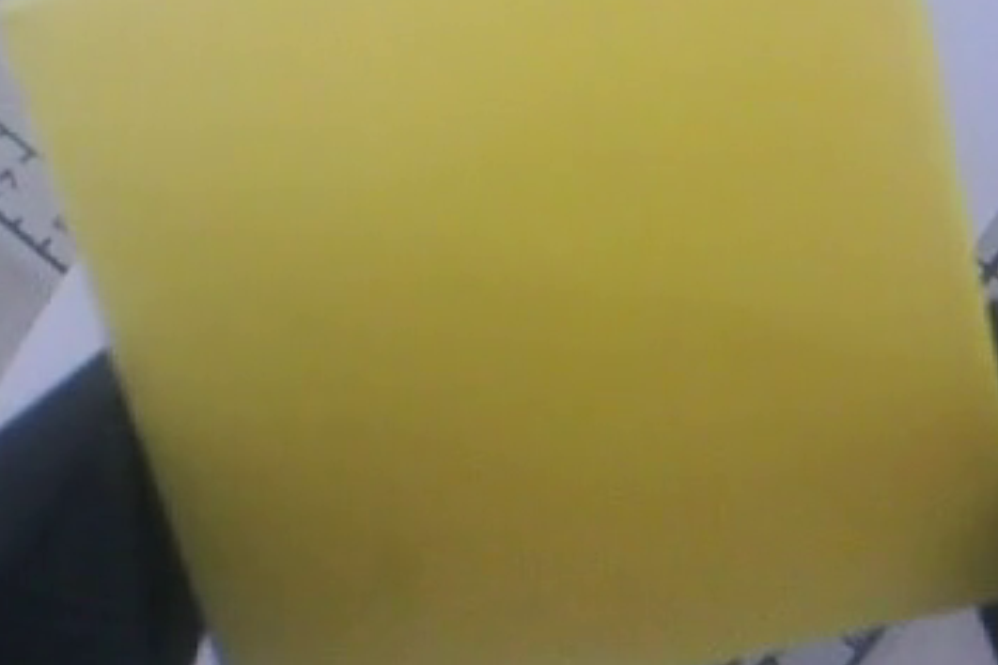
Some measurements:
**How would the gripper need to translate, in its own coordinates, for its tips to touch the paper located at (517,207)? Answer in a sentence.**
I can touch the paper located at (517,207) with my fingertips by moving 0.4 centimeters left, 3.0 centimeters up and 1.2 centimeters back.

